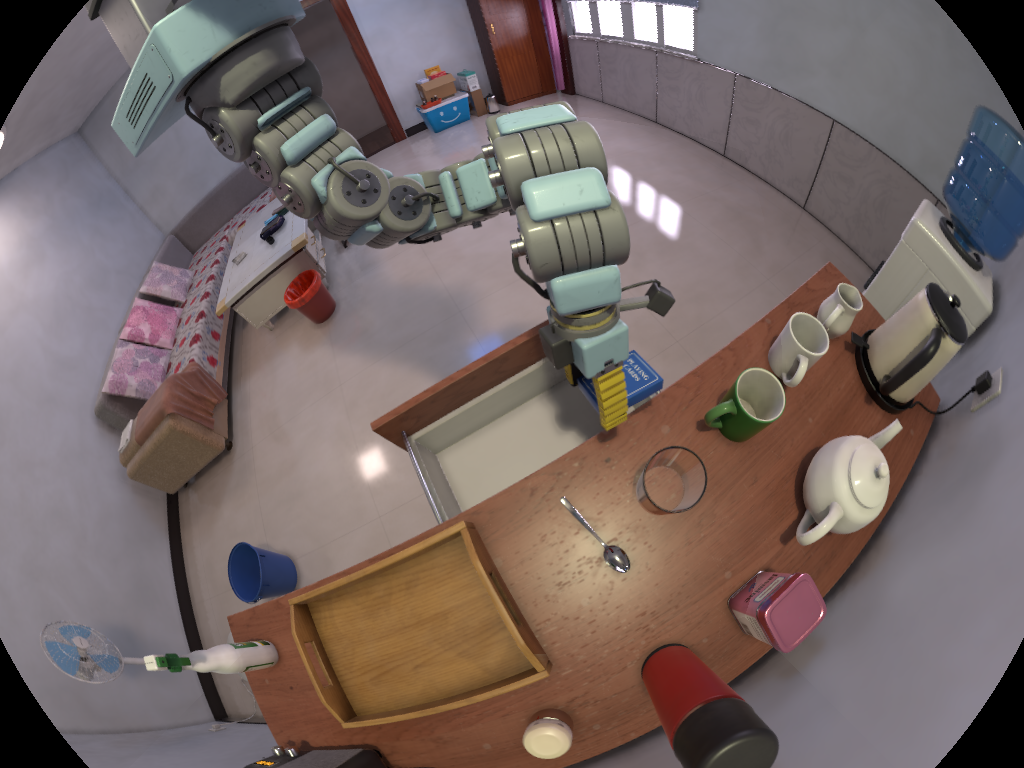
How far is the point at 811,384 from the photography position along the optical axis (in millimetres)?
438

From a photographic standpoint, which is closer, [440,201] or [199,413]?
[440,201]

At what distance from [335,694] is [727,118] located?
3.46 meters

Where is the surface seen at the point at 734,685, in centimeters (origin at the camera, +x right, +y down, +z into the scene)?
(31.3, 42.4, 27.6)

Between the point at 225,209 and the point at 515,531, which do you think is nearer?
the point at 515,531

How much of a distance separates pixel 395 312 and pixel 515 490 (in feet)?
5.21

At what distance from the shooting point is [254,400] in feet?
5.88

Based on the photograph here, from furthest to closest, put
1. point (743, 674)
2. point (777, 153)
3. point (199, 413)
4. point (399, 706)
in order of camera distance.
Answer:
point (777, 153) → point (199, 413) → point (399, 706) → point (743, 674)

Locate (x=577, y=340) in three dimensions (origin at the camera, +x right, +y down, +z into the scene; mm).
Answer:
(60, -40, 311)

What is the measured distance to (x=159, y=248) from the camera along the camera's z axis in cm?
205.2

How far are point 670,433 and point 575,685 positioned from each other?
388mm

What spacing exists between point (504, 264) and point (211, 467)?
2.33 meters

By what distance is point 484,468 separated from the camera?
73.4cm

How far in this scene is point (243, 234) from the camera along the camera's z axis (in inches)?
81.25

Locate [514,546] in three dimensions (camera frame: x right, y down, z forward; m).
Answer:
(0.003, 0.226, 0.442)

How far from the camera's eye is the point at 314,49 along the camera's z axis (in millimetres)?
2328

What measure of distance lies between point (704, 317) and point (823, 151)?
162.6cm

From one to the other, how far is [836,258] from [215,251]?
4972 millimetres

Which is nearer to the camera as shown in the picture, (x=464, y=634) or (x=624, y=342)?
(x=624, y=342)

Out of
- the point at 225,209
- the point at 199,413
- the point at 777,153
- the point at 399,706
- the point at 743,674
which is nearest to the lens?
the point at 743,674

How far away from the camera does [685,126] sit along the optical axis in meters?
2.13

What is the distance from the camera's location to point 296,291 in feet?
6.02

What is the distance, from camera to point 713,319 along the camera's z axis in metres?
1.41
